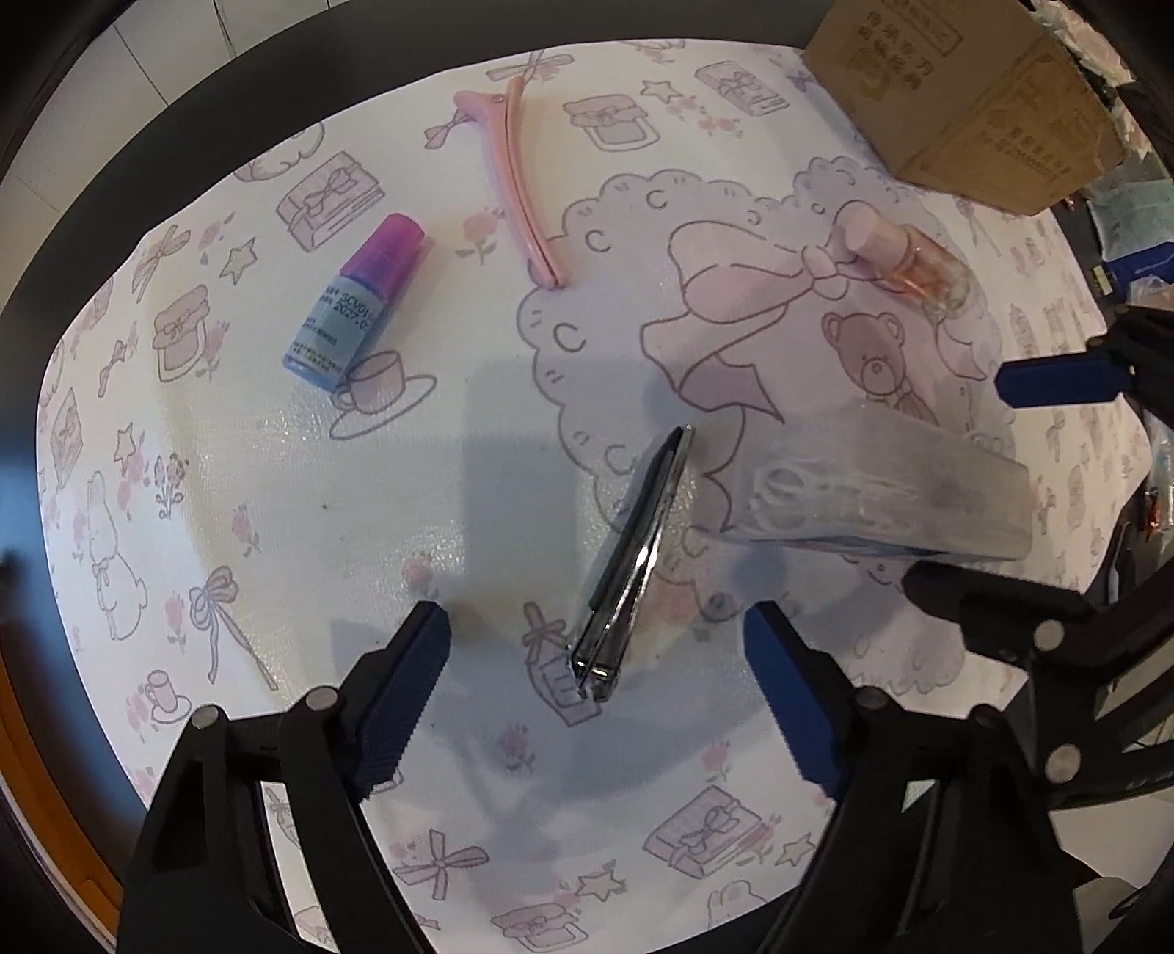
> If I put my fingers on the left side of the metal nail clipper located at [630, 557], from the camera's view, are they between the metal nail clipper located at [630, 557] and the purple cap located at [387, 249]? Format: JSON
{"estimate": "yes"}
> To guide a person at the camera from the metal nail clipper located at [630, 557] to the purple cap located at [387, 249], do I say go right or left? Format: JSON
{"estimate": "left"}
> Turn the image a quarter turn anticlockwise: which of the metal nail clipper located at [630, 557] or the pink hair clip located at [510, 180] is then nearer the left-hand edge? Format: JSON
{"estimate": "the pink hair clip"}
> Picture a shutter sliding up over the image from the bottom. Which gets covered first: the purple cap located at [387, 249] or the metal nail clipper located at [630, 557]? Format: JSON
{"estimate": "the metal nail clipper"}
